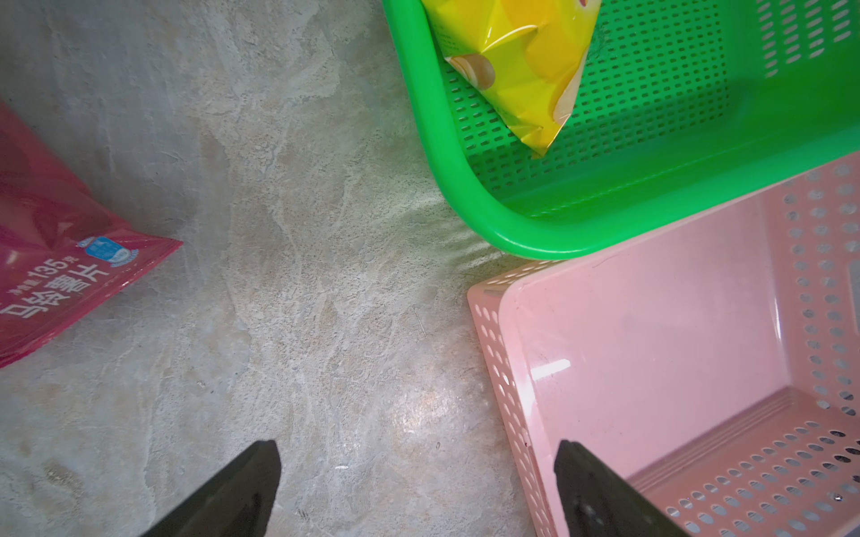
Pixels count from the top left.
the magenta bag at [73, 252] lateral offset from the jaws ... Left 0.156 meters.
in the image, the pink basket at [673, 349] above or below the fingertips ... Above.
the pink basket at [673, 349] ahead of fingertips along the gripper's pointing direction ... 0.155 meters.
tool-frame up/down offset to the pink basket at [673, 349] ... Down 0.090 meters.
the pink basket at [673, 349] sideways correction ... Right 0.232 meters.
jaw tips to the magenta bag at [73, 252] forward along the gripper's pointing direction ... 0.063 meters.
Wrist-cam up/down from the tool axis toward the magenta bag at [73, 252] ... Up.
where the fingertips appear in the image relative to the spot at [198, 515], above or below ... Above.
